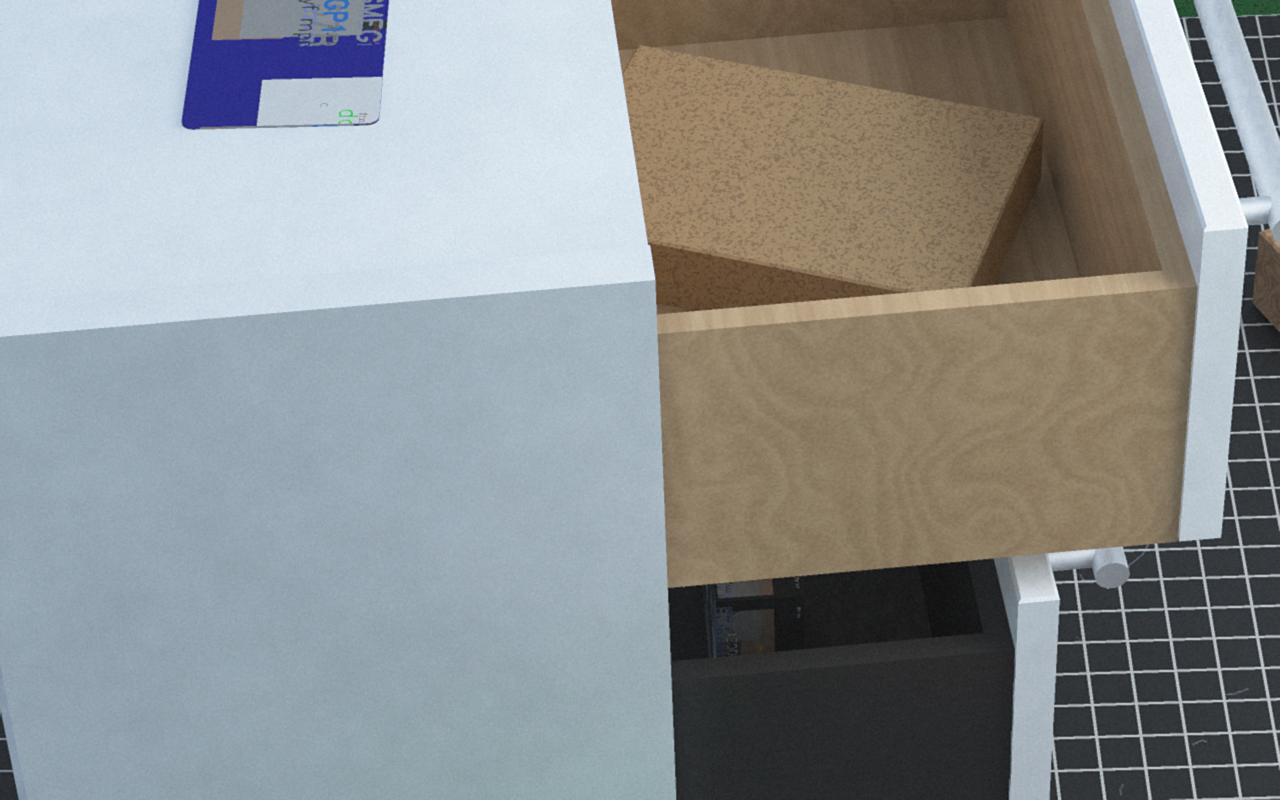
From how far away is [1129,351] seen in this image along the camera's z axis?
1.09 m

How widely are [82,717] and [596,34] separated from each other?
0.783 ft

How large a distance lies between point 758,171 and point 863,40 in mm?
109

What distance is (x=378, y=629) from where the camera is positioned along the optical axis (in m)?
1.11

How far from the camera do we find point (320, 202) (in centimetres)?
106.1

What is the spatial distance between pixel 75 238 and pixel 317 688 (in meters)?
0.15

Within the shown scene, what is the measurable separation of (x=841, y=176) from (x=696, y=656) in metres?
0.17

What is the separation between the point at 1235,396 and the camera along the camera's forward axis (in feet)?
4.63

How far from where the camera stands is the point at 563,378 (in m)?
1.05

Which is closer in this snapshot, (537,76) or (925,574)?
(537,76)

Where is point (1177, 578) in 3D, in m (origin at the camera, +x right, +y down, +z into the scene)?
(0.181, 0.060, 1.344)

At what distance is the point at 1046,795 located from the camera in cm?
120.9

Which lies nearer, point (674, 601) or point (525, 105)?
point (525, 105)

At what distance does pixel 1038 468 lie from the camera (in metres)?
1.12

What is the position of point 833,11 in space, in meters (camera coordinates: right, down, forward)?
(0.064, -0.129, 1.322)

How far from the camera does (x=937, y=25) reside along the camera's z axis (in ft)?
4.36

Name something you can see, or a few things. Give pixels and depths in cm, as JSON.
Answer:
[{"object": "box", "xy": [818, 184], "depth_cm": 122.8}]

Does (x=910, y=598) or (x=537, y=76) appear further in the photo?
(x=910, y=598)
